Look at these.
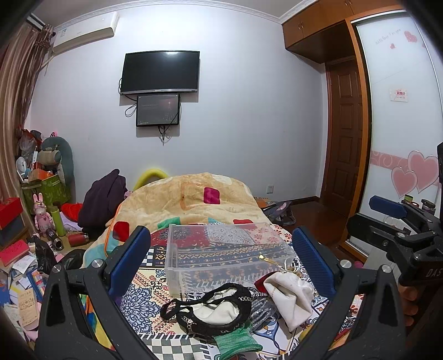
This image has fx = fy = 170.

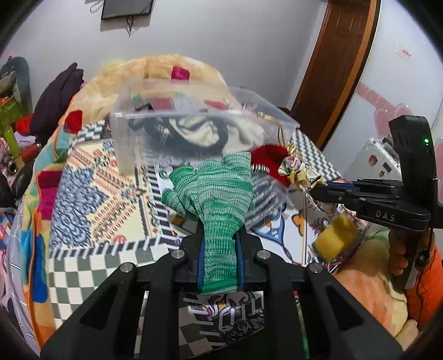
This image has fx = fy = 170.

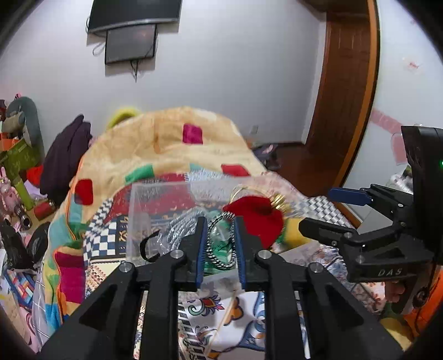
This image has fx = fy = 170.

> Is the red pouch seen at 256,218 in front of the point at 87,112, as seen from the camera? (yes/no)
yes
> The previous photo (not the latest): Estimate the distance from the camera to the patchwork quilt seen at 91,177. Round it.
The camera is separated from the patchwork quilt seen at 91,177 by 16cm.
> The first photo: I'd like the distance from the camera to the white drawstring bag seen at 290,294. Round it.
The camera sees the white drawstring bag seen at 290,294 at a depth of 22cm.
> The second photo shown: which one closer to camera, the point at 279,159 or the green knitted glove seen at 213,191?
Of the point at 279,159 and the green knitted glove seen at 213,191, the lower depth value goes to the green knitted glove seen at 213,191.
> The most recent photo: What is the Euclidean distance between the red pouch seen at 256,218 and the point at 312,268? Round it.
The red pouch seen at 256,218 and the point at 312,268 sit about 15cm from each other.
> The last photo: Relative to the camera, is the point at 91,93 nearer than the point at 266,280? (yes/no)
no
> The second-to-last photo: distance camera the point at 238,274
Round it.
The point at 238,274 lies at roughly 8cm from the camera.
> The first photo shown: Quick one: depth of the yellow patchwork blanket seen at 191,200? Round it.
The yellow patchwork blanket seen at 191,200 sits 81cm from the camera.
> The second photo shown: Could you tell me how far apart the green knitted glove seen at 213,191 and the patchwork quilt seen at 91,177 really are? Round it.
The actual distance between the green knitted glove seen at 213,191 and the patchwork quilt seen at 91,177 is close to 16cm.
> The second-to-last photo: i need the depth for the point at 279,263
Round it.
Looking through the camera, the point at 279,263 is about 7cm away.
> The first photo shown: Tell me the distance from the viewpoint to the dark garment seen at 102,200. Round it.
The distance from the camera to the dark garment seen at 102,200 is 71cm.
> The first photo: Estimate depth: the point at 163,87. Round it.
The point at 163,87 appears at a camera distance of 130cm.
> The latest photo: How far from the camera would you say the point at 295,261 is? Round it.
The point at 295,261 has a depth from the camera of 20cm.
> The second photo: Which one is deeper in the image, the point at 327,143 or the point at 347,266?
From the camera's viewpoint, the farther of the point at 347,266 and the point at 327,143 is the point at 327,143.
